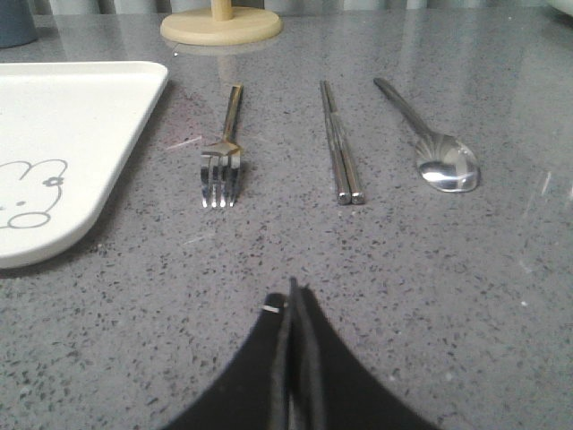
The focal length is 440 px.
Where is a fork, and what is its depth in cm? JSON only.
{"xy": [225, 152], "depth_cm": 26.5}
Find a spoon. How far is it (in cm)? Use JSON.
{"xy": [430, 134], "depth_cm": 30.4}
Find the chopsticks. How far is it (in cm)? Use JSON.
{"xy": [340, 148], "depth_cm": 28.5}
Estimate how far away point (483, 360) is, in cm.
16.0
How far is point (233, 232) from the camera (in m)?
0.22
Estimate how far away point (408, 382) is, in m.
0.15
